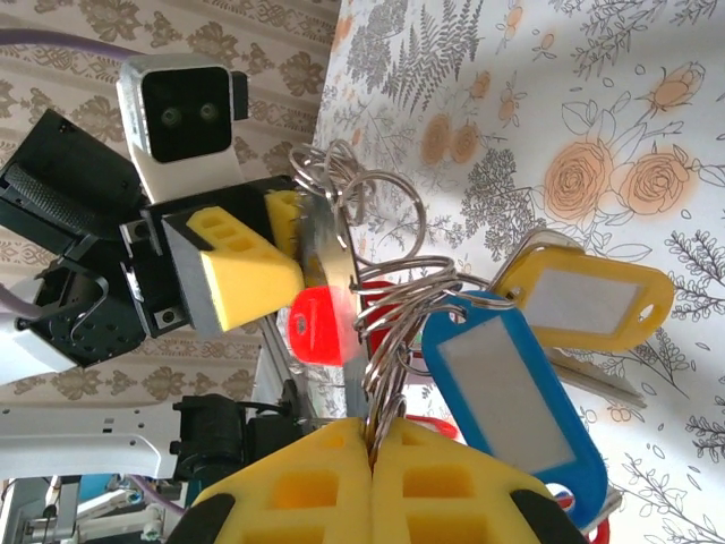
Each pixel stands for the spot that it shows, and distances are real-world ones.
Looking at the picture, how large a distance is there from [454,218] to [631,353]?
15.4 centimetres

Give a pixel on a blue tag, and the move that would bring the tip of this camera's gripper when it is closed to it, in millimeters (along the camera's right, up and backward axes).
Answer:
[499, 391], offset (32, 6, -16)

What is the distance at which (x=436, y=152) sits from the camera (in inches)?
13.56

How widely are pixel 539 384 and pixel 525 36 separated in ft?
0.789

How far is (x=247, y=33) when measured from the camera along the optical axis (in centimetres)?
66.5

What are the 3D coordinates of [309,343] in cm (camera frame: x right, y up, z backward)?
(-1.6, -2.1, -12.8)

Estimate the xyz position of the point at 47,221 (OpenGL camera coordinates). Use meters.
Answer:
(-0.176, 0.028, -0.241)

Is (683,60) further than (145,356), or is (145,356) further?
(145,356)

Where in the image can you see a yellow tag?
(583, 297)

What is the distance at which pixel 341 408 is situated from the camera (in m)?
0.454

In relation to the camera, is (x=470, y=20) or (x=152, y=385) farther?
(x=152, y=385)

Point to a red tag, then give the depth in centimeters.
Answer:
(317, 323), 12.6 centimeters

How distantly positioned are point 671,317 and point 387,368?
14.4cm

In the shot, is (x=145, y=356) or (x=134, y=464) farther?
(x=145, y=356)

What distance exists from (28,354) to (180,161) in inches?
7.56

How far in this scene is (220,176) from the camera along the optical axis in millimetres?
226

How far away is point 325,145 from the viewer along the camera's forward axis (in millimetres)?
606

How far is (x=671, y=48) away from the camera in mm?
185

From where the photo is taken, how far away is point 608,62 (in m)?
0.211

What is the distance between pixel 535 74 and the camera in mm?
255
